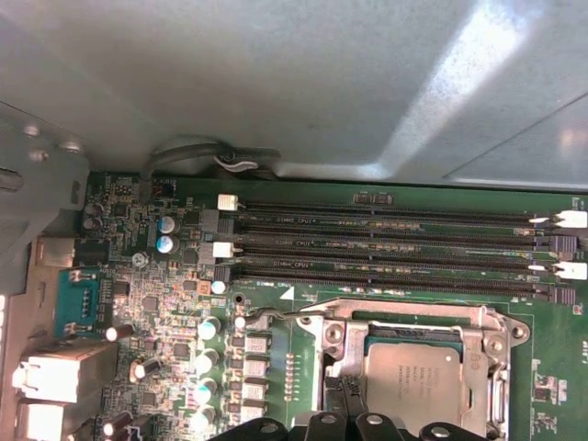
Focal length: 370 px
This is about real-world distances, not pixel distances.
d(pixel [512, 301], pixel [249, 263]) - 11.9 cm.
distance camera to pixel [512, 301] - 16.1 cm.
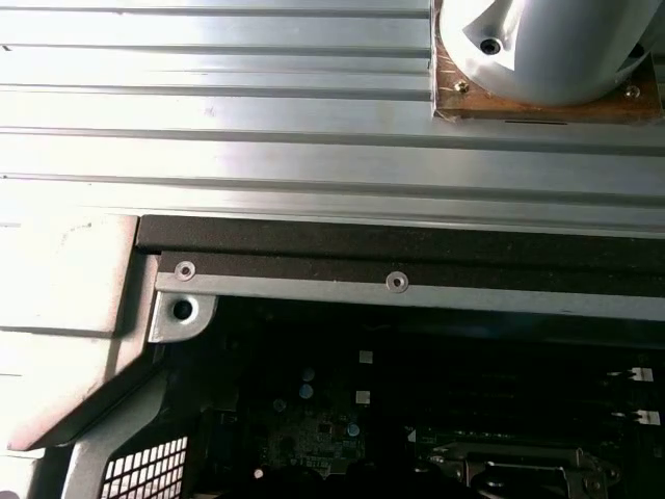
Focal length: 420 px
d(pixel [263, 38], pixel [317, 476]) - 31.5 cm.
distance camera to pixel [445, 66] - 30.3 cm.
